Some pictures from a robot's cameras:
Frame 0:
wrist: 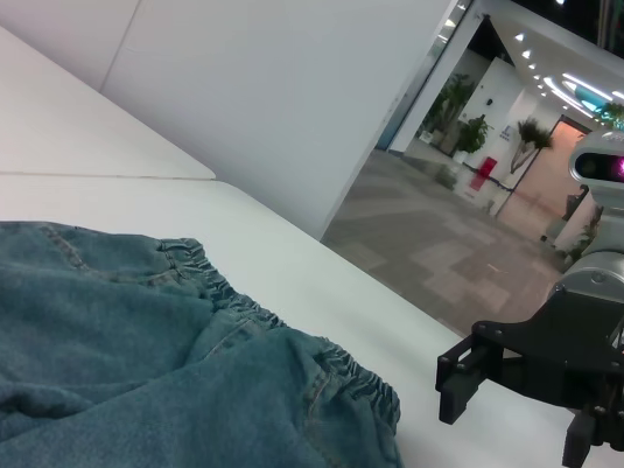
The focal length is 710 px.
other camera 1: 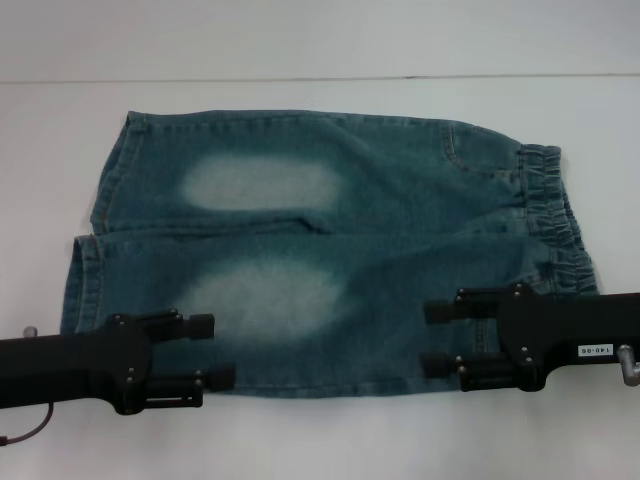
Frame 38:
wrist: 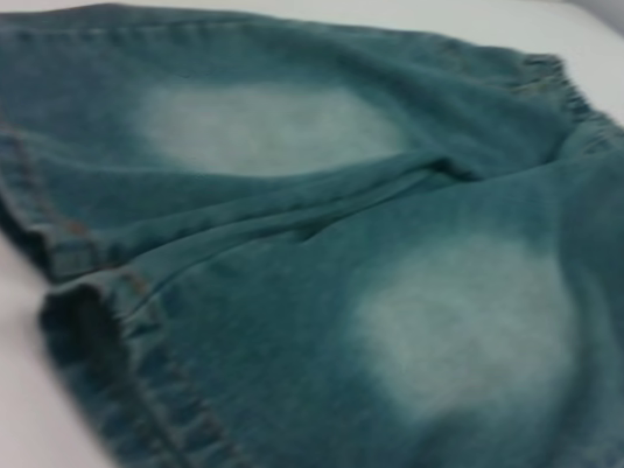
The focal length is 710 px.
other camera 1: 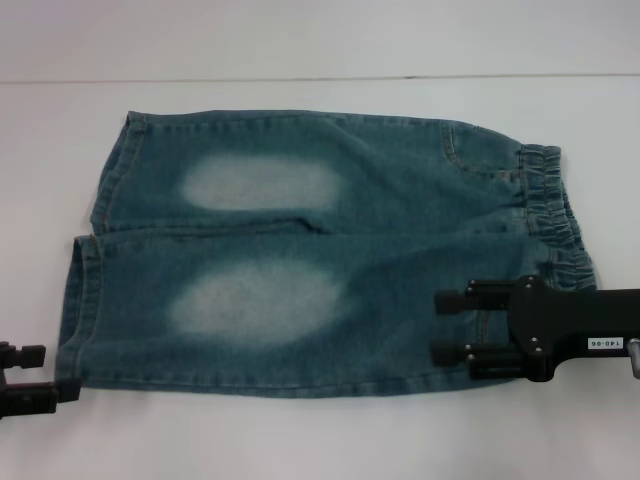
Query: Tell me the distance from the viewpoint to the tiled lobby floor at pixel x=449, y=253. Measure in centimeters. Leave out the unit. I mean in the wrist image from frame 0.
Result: 448.1
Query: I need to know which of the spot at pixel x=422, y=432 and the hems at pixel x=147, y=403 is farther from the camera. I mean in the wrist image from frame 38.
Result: spot at pixel x=422, y=432
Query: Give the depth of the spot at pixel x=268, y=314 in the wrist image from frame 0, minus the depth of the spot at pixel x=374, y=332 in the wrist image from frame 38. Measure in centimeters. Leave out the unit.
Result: 23.3
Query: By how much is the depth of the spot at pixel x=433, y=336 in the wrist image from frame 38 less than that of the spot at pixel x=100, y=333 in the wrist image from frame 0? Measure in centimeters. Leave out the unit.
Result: 9.9
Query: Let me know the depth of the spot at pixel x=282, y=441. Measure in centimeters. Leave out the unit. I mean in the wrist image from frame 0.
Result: 41.7
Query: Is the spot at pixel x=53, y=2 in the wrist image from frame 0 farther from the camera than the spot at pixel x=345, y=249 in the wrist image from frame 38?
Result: Yes.
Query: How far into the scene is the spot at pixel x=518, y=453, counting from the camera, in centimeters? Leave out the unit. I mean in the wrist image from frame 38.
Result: 29.2
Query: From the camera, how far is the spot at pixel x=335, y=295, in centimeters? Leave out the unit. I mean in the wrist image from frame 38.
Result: 30.8
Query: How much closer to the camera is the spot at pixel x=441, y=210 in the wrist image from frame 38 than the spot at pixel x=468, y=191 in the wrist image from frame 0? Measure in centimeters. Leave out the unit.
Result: 552.0
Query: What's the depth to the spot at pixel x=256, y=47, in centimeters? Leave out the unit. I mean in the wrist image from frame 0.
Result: 97.2
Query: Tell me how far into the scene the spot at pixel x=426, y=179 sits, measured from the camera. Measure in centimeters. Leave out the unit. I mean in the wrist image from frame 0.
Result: 611.6
